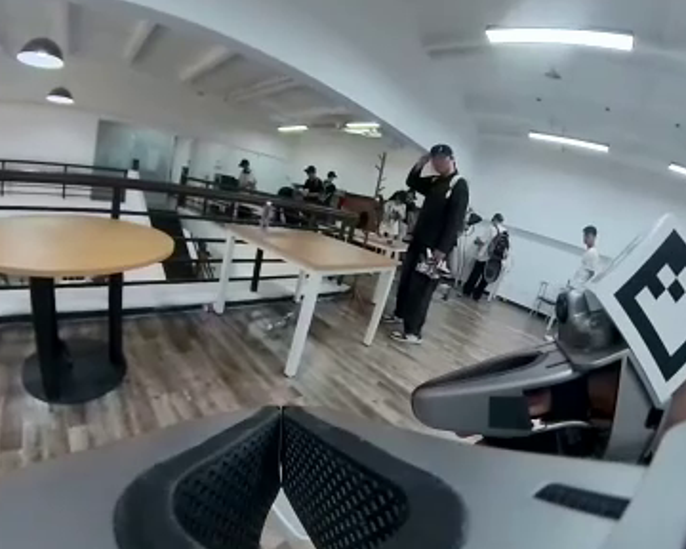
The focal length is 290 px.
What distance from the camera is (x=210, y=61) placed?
4.223m

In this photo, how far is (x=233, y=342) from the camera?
6.115ft

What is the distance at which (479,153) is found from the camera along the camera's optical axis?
568.1 cm

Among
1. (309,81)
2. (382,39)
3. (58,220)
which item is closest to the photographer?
(58,220)

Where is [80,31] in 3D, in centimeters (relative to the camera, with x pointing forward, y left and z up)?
(269.3, 423.9, 429.9)

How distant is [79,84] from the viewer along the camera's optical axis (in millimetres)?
3654

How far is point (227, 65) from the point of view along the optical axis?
4.474m

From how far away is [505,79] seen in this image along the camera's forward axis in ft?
11.455

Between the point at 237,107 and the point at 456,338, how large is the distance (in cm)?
643.3

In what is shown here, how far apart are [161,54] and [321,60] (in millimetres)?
4454

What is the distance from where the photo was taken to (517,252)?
5429 millimetres

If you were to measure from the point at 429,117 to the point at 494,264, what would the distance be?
2763 millimetres

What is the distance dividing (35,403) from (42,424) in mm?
143

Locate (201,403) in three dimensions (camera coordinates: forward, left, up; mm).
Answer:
(1251, 682, -657)

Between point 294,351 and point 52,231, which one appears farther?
point 294,351

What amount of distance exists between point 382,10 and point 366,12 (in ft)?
0.835

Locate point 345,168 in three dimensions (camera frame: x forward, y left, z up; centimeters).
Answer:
(612.6, -11.2, 230.5)

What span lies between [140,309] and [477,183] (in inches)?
245.19

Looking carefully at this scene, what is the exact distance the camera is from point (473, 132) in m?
5.327

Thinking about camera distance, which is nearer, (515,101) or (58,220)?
(58,220)

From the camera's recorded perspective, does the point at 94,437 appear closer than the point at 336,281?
Yes

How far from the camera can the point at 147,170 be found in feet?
18.271

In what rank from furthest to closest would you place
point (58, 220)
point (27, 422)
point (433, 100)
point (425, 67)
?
point (433, 100), point (425, 67), point (58, 220), point (27, 422)
